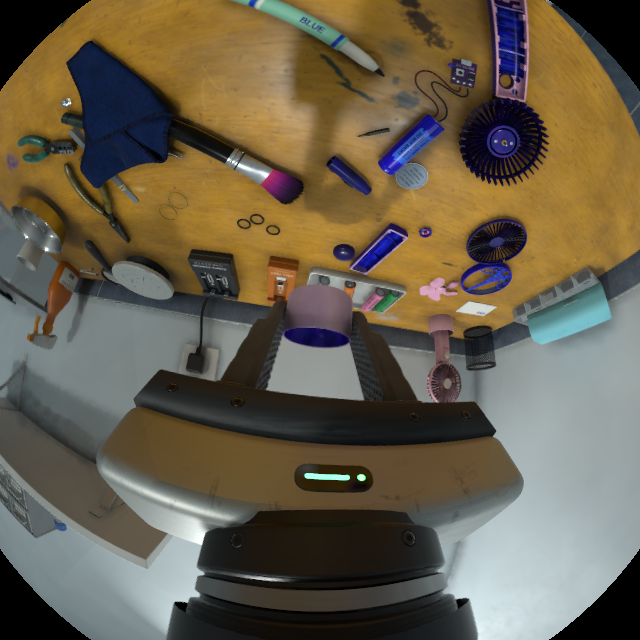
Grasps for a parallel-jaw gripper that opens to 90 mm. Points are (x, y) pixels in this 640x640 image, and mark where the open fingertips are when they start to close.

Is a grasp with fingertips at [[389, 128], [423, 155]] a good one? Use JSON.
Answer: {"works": true}

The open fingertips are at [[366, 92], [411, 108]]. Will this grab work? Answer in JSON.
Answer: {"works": false, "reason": "misses"}

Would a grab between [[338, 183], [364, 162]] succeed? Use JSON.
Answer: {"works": true}

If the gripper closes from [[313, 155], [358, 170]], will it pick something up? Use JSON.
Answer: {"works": false, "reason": "finger_hits_object"}

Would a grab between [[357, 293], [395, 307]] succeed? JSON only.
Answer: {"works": true}

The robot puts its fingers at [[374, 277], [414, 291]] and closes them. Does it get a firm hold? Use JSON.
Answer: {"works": false, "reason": "slips"}

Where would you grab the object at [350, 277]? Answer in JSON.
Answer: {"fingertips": [[361, 291], [398, 303]]}

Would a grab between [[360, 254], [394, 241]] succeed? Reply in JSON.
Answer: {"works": false, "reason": "too_narrow"}

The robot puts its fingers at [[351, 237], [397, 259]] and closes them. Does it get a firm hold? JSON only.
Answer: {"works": true}

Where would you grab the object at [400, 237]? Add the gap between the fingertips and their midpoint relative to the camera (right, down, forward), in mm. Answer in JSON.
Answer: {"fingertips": [[360, 240], [390, 256]], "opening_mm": 52, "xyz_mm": [72, -92, 291]}

